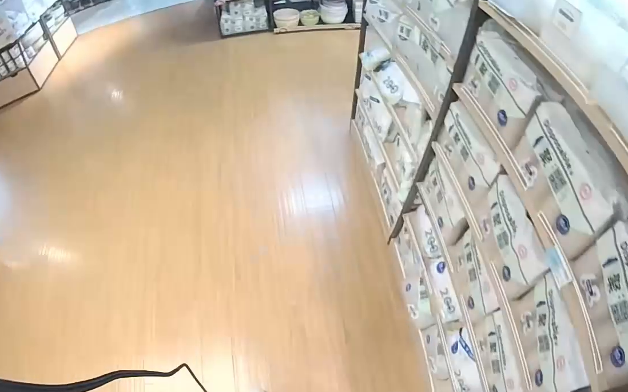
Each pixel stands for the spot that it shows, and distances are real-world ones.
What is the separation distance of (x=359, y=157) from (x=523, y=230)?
1.467 meters

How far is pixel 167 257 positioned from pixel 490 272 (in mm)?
1526

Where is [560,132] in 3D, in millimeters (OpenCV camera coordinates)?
(485, -144, 567)

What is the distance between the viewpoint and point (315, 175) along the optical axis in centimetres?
203.4

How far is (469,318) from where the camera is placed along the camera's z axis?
3.171 ft

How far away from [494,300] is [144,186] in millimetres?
1948

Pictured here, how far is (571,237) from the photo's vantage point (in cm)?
55.2

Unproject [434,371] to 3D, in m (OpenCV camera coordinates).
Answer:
(0.489, 0.675, 1.207)

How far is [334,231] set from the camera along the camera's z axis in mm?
1854

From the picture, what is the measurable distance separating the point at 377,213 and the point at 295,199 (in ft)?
1.521

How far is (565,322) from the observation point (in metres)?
0.569

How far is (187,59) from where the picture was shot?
9.004 ft

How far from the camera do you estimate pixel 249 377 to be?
1.369 metres

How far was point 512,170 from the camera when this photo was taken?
72.8cm

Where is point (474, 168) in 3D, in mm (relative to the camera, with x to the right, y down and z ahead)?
(449, -88, 921)

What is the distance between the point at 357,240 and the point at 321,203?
0.288 metres

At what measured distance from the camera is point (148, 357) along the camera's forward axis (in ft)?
4.838

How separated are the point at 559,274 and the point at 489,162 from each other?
36.4 cm
